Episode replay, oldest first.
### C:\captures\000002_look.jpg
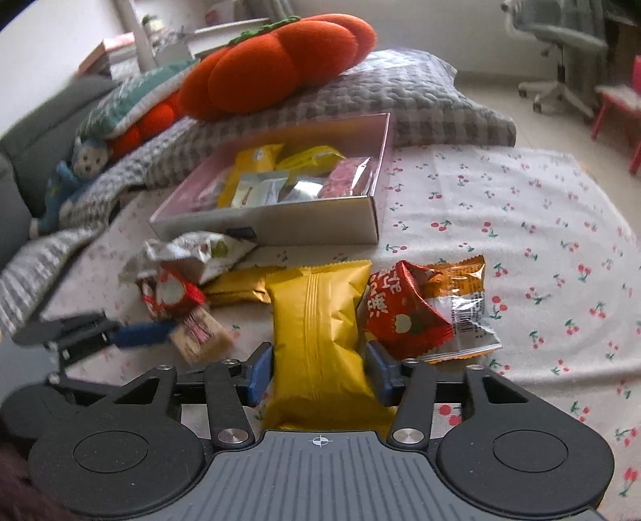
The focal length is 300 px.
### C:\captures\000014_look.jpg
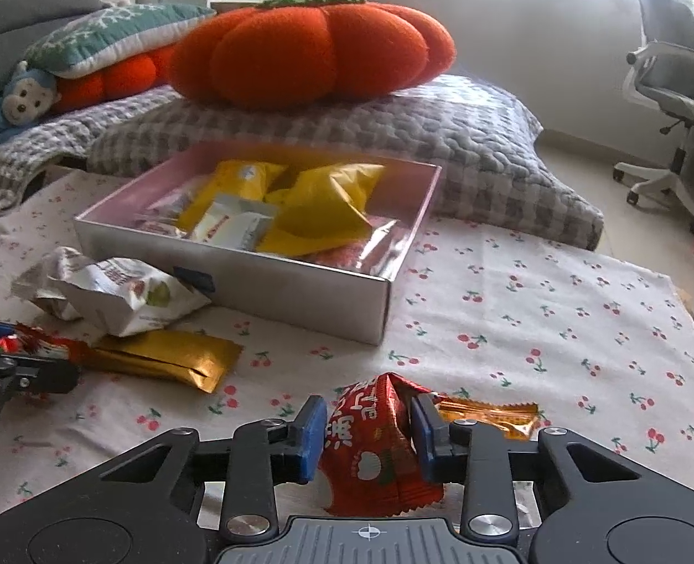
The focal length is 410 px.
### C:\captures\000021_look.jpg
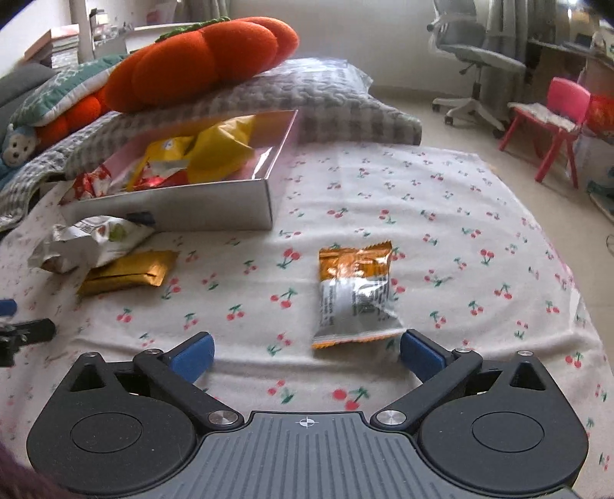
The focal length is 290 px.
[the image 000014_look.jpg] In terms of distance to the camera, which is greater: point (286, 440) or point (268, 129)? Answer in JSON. {"answer": "point (268, 129)"}
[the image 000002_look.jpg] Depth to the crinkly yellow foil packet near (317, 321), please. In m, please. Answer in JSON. {"answer_m": 0.127}
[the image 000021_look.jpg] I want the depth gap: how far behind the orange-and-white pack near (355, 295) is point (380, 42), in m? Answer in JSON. {"answer_m": 1.403}
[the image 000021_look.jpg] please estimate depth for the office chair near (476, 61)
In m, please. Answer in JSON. {"answer_m": 1.060}
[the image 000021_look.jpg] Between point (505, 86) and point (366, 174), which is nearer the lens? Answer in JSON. {"answer": "point (366, 174)"}
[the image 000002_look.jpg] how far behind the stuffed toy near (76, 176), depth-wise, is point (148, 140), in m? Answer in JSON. {"answer_m": 0.122}
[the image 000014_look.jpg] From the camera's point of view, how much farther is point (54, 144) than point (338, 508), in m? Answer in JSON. {"answer_m": 0.353}
